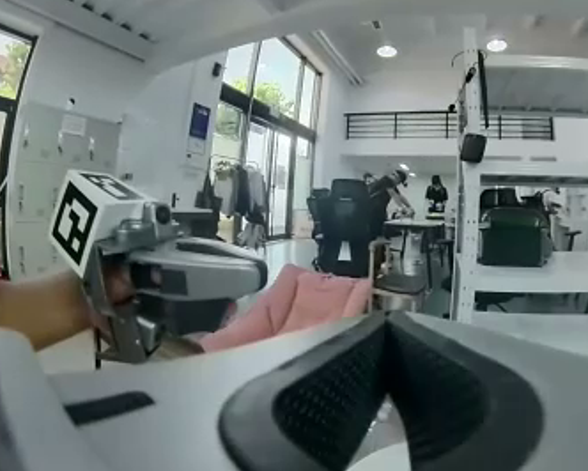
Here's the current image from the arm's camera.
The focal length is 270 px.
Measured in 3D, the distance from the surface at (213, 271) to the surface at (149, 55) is 3.80 m.
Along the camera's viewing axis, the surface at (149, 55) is 2.83 m out.
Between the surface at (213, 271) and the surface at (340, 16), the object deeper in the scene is the surface at (340, 16).
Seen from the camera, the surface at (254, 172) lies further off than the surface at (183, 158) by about 0.72 m.
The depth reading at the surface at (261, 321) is 1.62 m.
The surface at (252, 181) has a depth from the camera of 4.34 m.
